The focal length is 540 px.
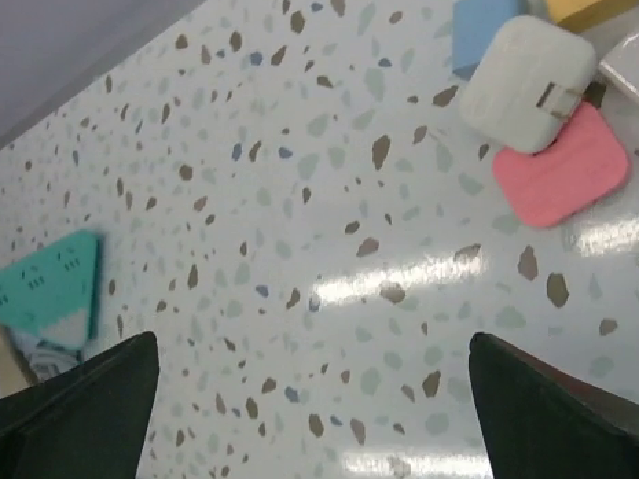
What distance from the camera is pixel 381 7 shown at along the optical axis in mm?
405

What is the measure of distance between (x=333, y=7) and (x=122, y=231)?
0.326m

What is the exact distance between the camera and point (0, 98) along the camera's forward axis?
27.02 inches

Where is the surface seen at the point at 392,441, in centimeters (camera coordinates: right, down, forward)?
(5.3, 14.7, 38.3)

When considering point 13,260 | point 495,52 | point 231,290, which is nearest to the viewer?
point 495,52

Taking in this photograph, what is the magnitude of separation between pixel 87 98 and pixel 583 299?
0.578m

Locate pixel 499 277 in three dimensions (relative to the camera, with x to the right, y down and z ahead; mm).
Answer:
(115, 25, 343)

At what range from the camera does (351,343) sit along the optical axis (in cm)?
40.9

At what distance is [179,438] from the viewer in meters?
0.526

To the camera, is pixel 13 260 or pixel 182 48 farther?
pixel 13 260

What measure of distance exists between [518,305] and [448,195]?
0.086 meters

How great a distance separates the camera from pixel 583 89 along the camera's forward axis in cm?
29.6

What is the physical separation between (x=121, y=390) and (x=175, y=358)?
0.435 metres

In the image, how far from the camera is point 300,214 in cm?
44.3

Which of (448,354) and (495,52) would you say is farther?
(448,354)

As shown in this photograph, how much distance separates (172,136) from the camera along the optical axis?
547 millimetres

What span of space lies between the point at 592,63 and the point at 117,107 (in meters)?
0.487

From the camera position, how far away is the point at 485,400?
133mm

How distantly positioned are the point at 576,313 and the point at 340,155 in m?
0.204

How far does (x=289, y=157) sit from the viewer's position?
45.3cm

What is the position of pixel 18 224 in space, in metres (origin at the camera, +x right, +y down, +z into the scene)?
(-0.418, -0.021, 0.747)

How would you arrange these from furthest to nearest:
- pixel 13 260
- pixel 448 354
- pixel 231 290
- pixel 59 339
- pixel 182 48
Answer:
pixel 13 260, pixel 59 339, pixel 182 48, pixel 231 290, pixel 448 354

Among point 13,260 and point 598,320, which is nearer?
point 598,320
